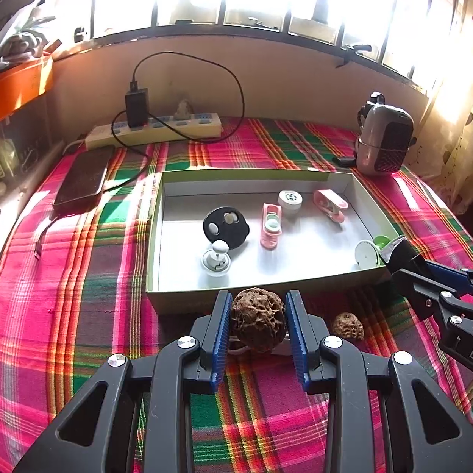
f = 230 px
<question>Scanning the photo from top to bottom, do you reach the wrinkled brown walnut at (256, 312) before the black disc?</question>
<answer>No</answer>
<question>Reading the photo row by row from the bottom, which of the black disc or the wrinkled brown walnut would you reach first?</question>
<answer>The wrinkled brown walnut</answer>
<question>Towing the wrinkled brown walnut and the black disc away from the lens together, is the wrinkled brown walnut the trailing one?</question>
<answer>Yes</answer>
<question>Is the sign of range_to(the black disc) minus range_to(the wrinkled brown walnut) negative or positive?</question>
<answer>Positive</answer>
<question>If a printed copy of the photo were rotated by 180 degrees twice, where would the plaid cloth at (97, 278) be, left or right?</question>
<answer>Left</answer>
